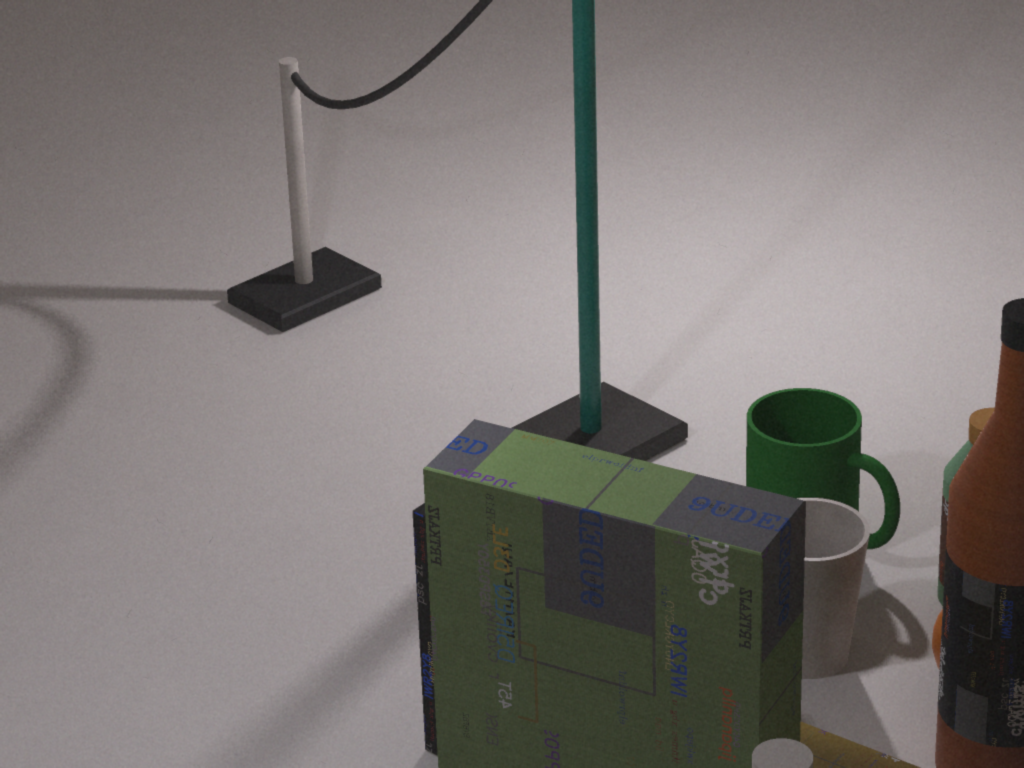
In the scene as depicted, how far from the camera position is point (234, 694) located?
1.819 meters

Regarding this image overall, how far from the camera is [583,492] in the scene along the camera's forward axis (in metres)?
1.491

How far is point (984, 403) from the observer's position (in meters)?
2.095

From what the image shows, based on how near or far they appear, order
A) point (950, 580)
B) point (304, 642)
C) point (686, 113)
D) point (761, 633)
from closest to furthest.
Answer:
point (761, 633) < point (950, 580) < point (304, 642) < point (686, 113)

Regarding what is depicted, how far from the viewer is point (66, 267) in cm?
231.4

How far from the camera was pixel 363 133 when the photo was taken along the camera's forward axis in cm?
251.0

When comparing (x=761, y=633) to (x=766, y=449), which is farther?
(x=766, y=449)

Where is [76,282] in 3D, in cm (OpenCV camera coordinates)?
(-33.5, -7.8, 229.2)

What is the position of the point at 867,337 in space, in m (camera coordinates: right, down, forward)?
(0.261, -0.034, 2.181)

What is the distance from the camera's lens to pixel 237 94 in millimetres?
2586

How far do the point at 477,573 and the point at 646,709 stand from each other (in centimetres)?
11.1

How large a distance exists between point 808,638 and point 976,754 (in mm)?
145

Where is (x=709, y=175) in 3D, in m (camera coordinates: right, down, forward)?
(0.161, -0.170, 2.422)

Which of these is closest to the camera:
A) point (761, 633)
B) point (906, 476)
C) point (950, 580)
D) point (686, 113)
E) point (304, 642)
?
point (761, 633)

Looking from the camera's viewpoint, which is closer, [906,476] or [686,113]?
[906,476]

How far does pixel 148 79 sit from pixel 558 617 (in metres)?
1.215

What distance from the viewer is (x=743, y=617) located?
57.54 inches

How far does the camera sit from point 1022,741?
1683mm

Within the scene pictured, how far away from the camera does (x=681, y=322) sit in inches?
86.98

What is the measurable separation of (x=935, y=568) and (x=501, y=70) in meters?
0.850

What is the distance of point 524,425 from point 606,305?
208 mm

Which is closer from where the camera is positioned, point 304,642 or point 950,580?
point 950,580

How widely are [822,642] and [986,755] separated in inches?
5.73
